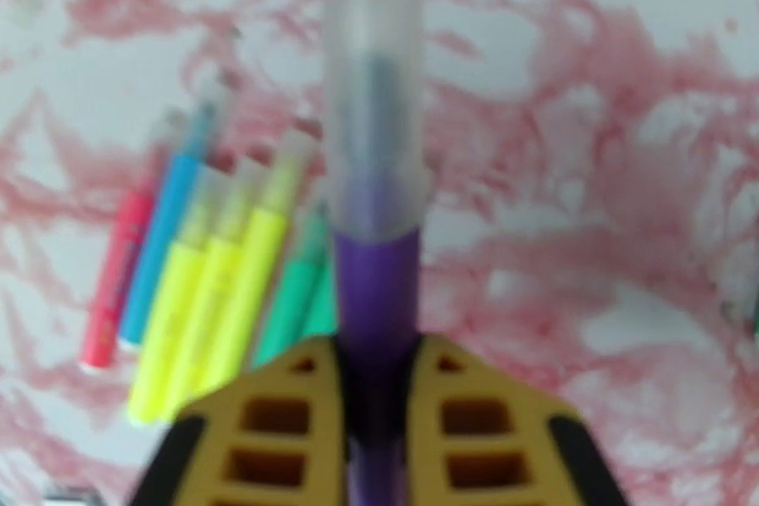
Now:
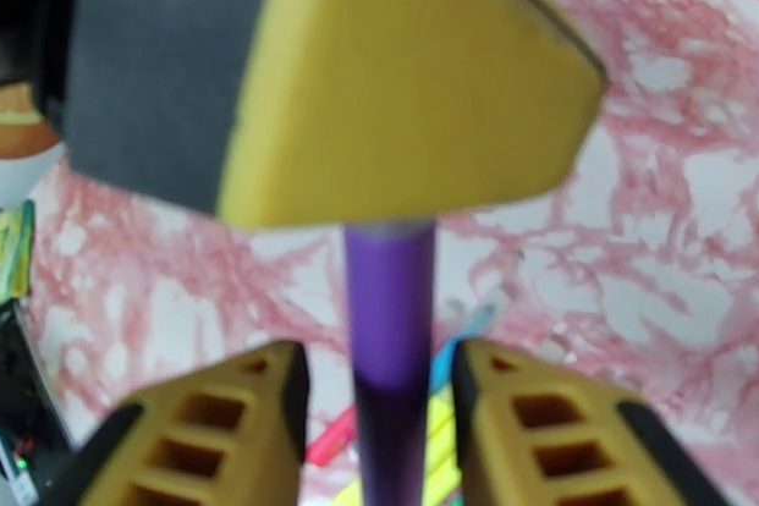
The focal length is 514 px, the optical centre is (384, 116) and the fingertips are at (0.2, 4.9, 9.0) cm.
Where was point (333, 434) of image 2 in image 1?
[95, 320]
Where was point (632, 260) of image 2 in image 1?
[380, 3]
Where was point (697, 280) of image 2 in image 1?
[479, 11]
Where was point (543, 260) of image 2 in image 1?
[264, 31]
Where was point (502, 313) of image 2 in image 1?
[228, 111]
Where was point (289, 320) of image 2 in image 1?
[27, 200]
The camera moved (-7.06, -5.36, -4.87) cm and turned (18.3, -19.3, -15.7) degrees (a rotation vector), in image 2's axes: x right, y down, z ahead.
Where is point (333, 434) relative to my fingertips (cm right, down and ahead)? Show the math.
Match in image 1: (95, 320)
Lens distortion: too large to triangulate
Depth ≈ 24.9 cm
Right of the camera ≈ -2.9 cm
Down from the camera ≈ 18.3 cm
Offset = (right, down, depth) − fingertips = (-2.9, 18.3, 24.9) − (0.2, 4.9, 9.0) = (-3.1, 13.4, 15.9) cm
If I closed now, would that point be between the fingertips? no
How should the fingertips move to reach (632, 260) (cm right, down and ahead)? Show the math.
Match in image 1: (380, 3)
Lens distortion: too large to triangulate
Depth ≈ 26.9 cm
Right of the camera ≈ 14.9 cm
Down from the camera ≈ 8.7 cm
Offset = (right, down, depth) − fingertips = (14.9, 8.7, 26.9) − (0.2, 4.9, 9.0) = (14.7, 3.8, 17.9) cm
If I closed now, would that point be between the fingertips? no
